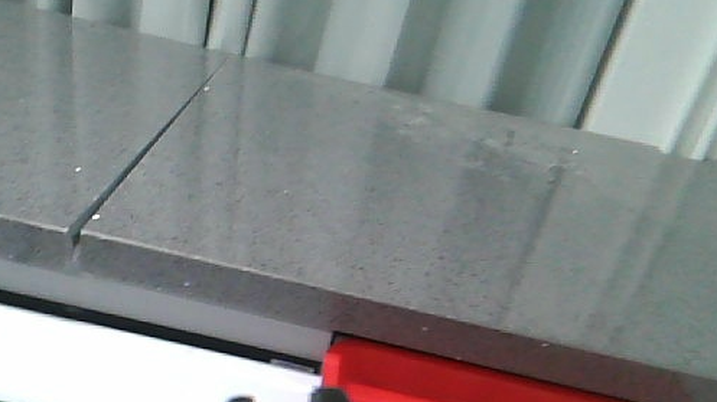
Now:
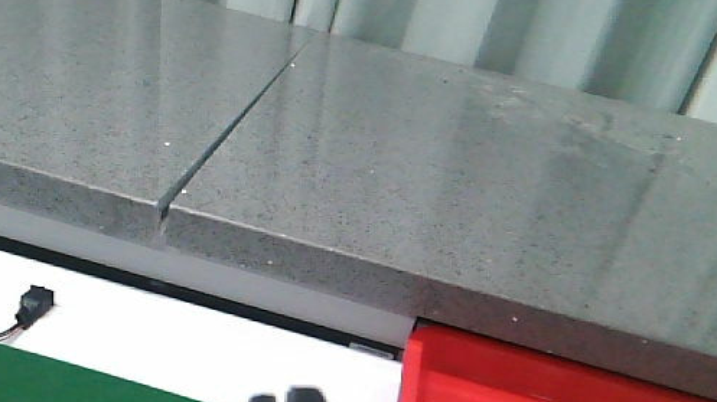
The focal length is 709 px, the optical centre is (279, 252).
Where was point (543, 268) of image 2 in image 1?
[450, 279]
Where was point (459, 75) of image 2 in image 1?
[369, 96]
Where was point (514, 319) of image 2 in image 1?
[423, 328]
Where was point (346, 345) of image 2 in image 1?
[267, 361]
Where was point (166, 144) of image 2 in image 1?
[77, 170]
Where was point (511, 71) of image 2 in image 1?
[418, 91]
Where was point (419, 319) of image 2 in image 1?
[335, 333]
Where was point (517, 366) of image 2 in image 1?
[429, 374]
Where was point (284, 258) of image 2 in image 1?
[201, 279]
